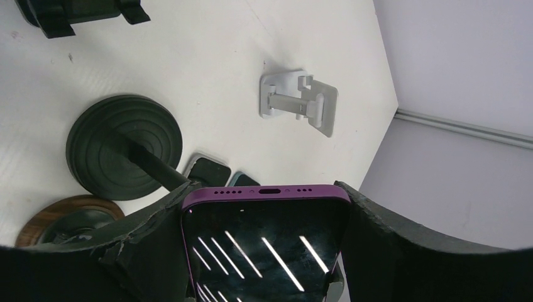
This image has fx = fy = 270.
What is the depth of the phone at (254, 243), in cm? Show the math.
True size ≈ 6.5 cm
Edges: (184, 243), (340, 243)
Apparent size = 340 − 184 = 156 px
Distance = focal length × true size ÷ apparent size = 270 × 6.5 ÷ 156 = 11.2 cm
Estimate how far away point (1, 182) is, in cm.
21.8
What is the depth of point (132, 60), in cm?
26.4
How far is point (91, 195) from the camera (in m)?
0.27
